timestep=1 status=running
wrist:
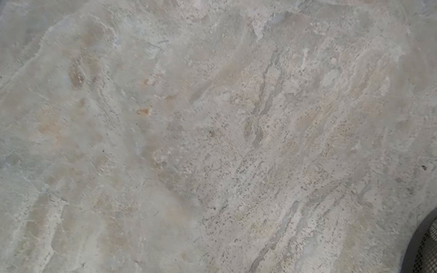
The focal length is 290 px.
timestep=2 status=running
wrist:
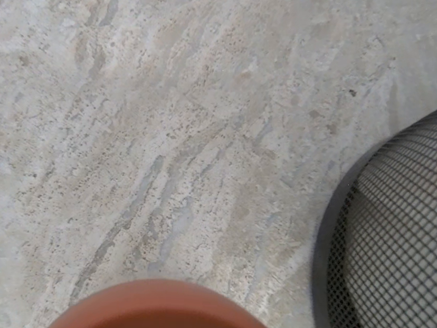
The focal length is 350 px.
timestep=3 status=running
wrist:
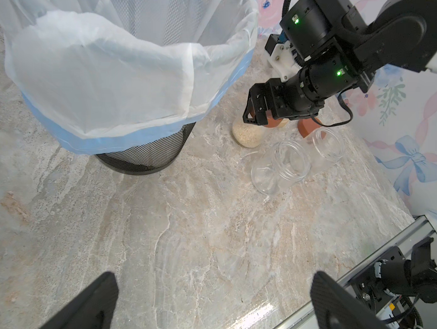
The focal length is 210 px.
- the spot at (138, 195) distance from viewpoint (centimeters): 36.8
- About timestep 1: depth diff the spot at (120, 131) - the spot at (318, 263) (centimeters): 5.1
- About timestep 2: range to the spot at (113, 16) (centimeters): 20.9
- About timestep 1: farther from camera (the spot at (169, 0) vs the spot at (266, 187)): spot at (169, 0)
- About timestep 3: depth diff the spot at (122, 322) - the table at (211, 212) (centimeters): -11.1
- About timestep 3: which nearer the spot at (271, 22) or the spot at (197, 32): spot at (197, 32)
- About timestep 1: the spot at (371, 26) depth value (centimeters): 29.7
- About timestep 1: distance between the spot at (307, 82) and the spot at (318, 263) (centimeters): 15.4
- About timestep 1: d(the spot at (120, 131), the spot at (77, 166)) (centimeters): 4.4
